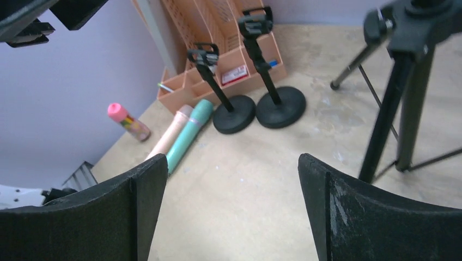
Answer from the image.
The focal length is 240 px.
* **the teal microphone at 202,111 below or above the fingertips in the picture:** above
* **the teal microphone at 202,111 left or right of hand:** left
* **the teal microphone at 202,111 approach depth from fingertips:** 329 mm
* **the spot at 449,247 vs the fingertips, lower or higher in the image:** lower
